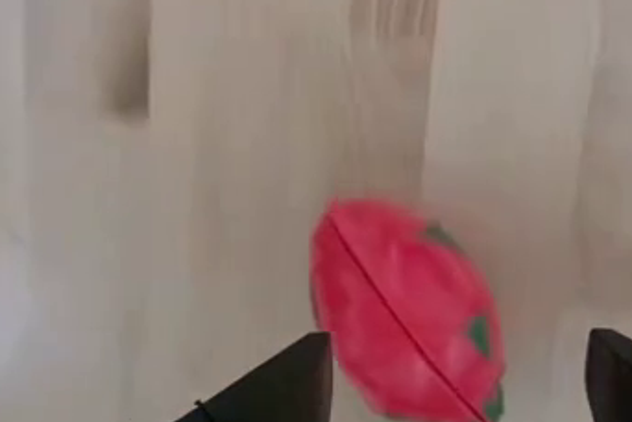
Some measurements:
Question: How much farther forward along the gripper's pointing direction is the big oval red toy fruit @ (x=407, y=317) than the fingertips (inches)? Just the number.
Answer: 1.5

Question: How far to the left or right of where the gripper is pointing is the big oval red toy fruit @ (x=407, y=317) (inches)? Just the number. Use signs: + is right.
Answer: -0.3

